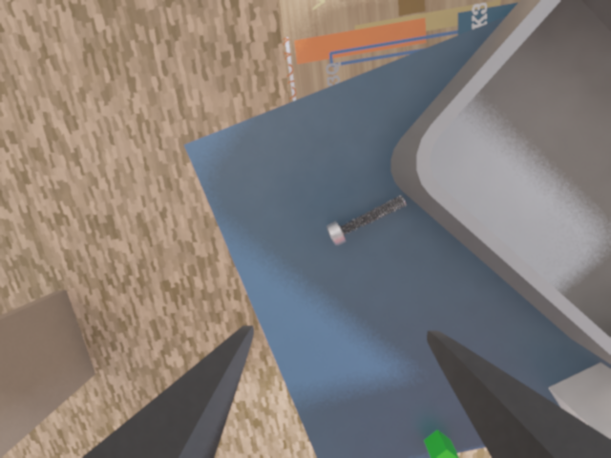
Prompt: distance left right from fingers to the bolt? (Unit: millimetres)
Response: right 31 millimeters

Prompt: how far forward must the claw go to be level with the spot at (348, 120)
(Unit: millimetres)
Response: 121 millimeters

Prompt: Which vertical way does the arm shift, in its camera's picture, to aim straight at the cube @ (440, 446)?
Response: down

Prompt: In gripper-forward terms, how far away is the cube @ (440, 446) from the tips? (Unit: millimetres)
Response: 113 millimeters

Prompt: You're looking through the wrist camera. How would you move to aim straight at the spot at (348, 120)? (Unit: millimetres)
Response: right 16 millimeters, then up 104 millimeters

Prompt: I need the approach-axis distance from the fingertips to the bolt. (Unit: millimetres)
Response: 109 millimeters

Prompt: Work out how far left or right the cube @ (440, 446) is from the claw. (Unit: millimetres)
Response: right 112 millimeters

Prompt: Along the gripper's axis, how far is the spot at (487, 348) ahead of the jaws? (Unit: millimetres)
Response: 124 millimeters

